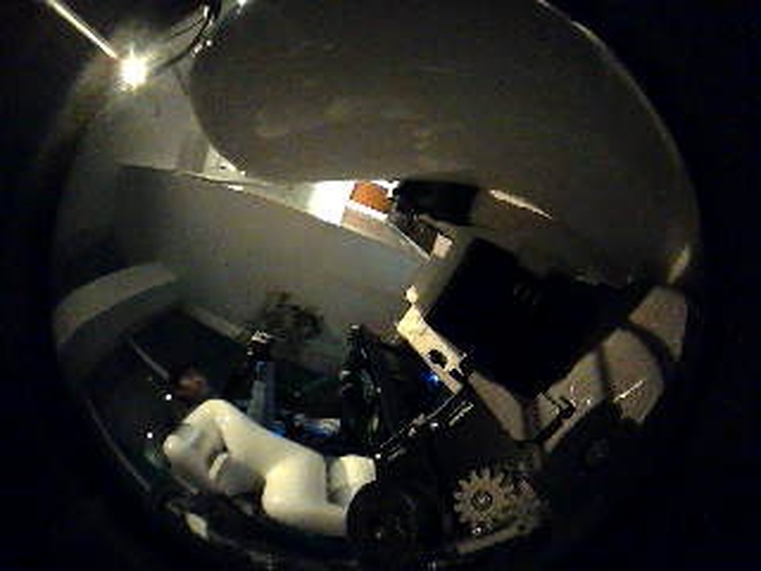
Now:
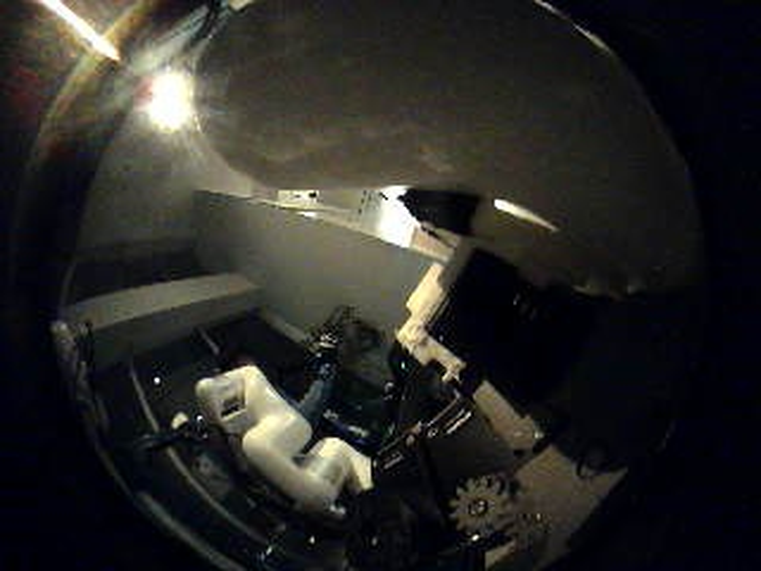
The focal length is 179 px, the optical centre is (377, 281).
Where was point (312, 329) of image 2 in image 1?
[246, 322]
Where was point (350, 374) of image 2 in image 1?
[291, 364]
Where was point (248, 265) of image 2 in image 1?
[171, 251]
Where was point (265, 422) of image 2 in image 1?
[275, 473]
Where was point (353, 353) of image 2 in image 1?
[293, 342]
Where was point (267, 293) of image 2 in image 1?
[192, 283]
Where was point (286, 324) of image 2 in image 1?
[216, 318]
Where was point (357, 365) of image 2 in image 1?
[301, 354]
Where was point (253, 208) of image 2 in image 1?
[177, 181]
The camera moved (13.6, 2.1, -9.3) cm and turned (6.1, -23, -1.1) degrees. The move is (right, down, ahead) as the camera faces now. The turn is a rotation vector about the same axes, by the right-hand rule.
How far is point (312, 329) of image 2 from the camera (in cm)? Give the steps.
Same point in image 1: (246, 322)
Lens distortion: too large to triangulate
Depth by eye ≈ 265.7 cm
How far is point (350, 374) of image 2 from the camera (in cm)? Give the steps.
Same point in image 1: (291, 364)
Lens distortion: too large to triangulate
Depth by eye ≈ 256.2 cm
